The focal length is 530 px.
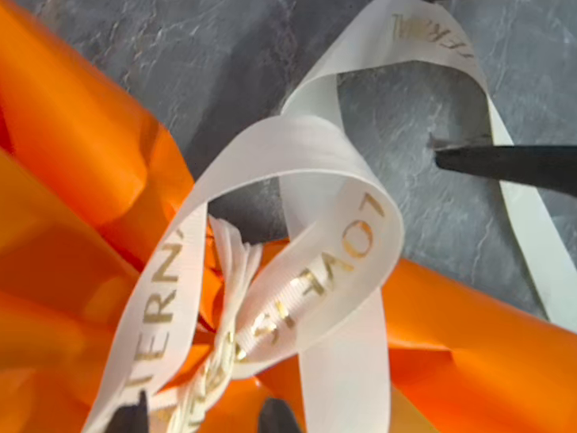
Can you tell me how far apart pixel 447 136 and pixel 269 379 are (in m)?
0.135

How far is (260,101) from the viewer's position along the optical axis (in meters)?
0.202

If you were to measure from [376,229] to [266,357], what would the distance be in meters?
0.041

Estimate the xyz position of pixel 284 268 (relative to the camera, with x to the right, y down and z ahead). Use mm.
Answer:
(-2, 12, 151)

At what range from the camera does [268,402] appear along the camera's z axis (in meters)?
0.097

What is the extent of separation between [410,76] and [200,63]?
0.298 feet

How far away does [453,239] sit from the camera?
0.247 metres

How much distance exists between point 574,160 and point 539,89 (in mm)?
136

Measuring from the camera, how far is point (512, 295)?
263mm

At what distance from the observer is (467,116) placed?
244mm

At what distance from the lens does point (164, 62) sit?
18.4 cm

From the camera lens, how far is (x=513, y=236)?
0.261m

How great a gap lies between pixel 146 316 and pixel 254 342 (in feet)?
0.111

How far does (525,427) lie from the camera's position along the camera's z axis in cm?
19.6

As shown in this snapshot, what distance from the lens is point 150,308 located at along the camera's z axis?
4.76 inches

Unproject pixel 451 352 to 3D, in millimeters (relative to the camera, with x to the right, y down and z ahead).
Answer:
(46, 36, 180)

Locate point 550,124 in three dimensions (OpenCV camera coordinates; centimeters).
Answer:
(11.4, -4.1, 26.4)
